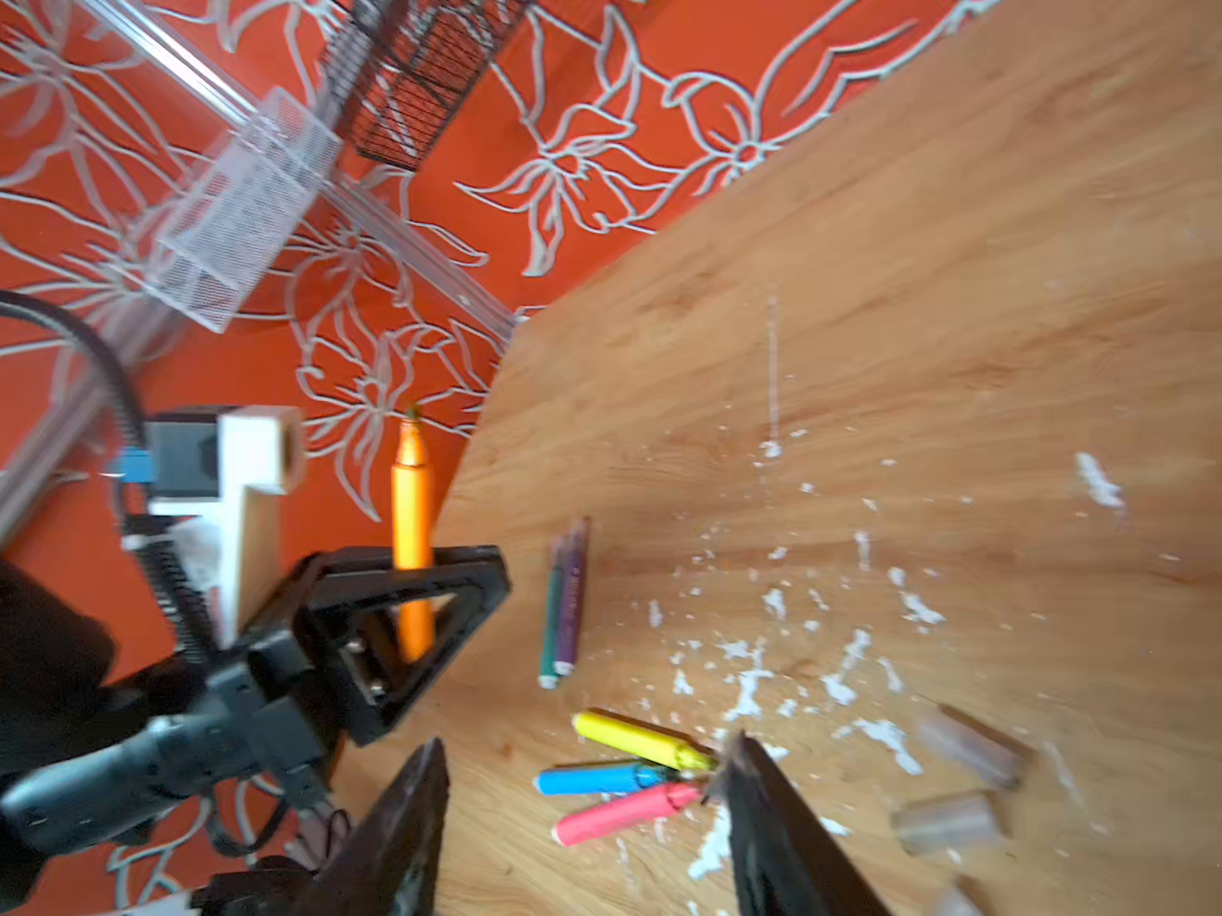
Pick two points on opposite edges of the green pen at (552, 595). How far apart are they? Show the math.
True size: about 13.5 cm
Edges: (547, 689), (555, 540)
Size in the image = sqrt((555 - 547)^2 + (689 - 540)^2) = 149 px
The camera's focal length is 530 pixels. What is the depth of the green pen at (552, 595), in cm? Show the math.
Distance = focal length * true size / size in the image = 530 * 13.5 / 149 = 48.0 cm
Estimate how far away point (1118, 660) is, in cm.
20.5
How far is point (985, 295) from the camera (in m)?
0.316
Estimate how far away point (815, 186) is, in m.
0.492
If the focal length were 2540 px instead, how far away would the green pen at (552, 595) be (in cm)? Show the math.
Distance = focal length * true size / size in the image = 2540 * 13.5 / 149 = 230.1 cm
